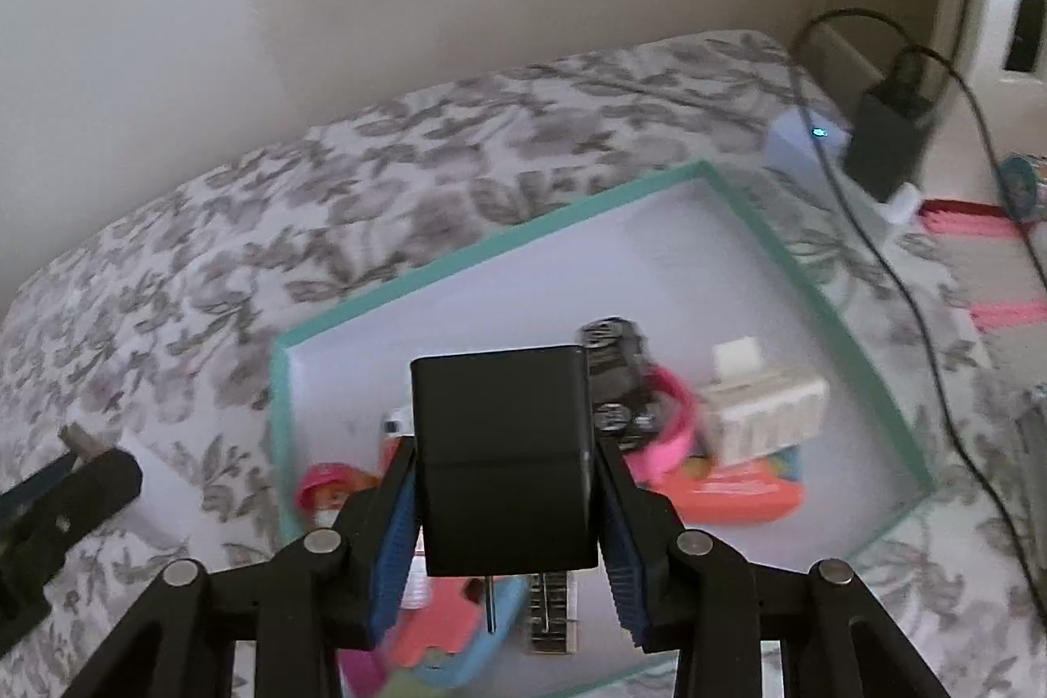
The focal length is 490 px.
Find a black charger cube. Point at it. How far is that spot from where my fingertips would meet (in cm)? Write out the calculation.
Where the fingertips would meet: at (506, 456), depth ~ 12.9 cm
Black charger cube: at (504, 457), depth ~ 9.9 cm
Ahead = object depth - fingertip depth = 9.9 - 12.9 = -3.0 cm
Right of the fingertips ~ -0.1 cm
Down from the fingertips ~ -0.8 cm
Straight-line distance = sqrt(ahead**2 + right**2 + down**2) = sqrt((-3.0)**2 + (-0.1)**2 + (-0.8)**2) = 3.1 cm
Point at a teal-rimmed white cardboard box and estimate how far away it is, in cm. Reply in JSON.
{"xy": [883, 390], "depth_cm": 17.3}
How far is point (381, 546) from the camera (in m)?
0.078
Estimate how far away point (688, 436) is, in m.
0.184
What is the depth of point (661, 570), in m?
0.071
